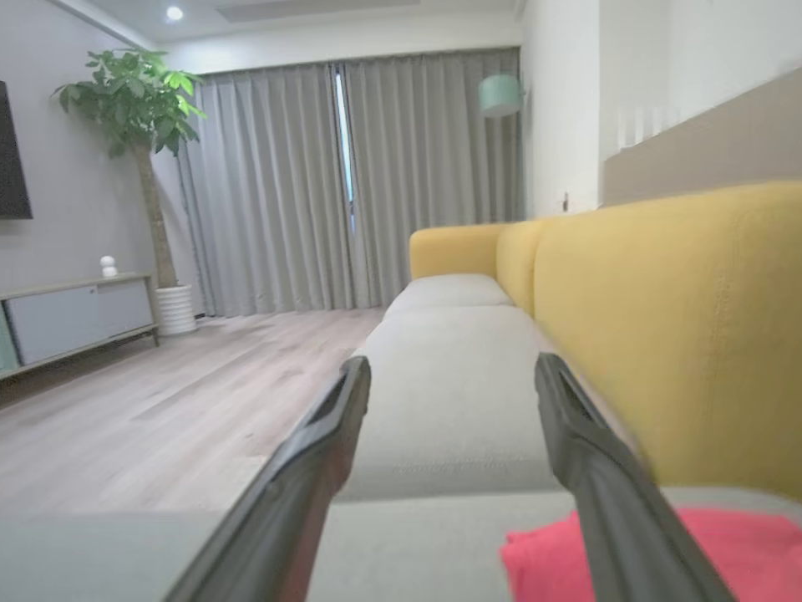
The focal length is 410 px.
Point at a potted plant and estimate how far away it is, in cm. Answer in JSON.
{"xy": [139, 109], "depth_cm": 259.0}
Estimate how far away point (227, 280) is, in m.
3.683
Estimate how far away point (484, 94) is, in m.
2.861
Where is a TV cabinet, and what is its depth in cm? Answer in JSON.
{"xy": [20, 334], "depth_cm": 180.9}
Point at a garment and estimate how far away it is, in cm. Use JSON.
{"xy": [748, 555], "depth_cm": 23.7}
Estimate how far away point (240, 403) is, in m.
1.681
